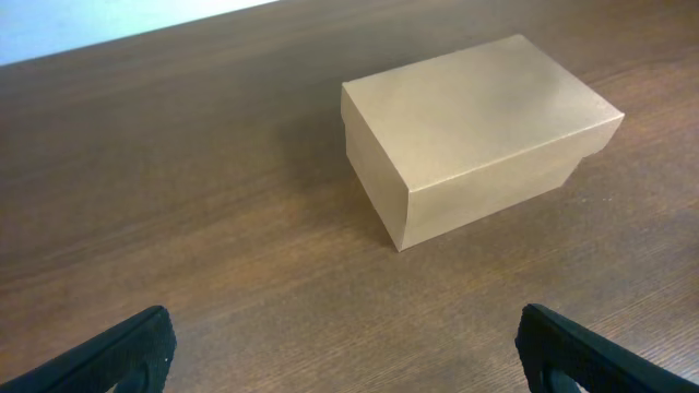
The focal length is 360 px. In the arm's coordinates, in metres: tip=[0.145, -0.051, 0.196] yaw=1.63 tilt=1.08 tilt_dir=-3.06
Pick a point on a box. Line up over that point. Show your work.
Box: pixel (476, 123)
Where the gripper would land: below the image
Offset right in the image ≈ 0.096 m
Offset up in the image ≈ 0.189 m
Image right, in the arm's axes = (cos(yaw), sin(yaw)) = (cos(1.63), sin(1.63)) = (-0.059, 0.998)
Image up, in the arm's axes = (-sin(yaw), cos(yaw)) = (-0.998, -0.059)
Move = offset right · image right + offset up · image up = 0.096 · (-0.059, 0.998) + 0.189 · (-0.998, -0.059) = (-0.194, 0.085) m
Target = tip + move = (0.145, -0.051) + (-0.194, 0.085) = (-0.049, 0.034) m
Distance to move = √((-0.194)² + 0.085²) = 0.212 m
Lined up before the move (within 0.02 m)? 0.212 ≥ 0.02, so no
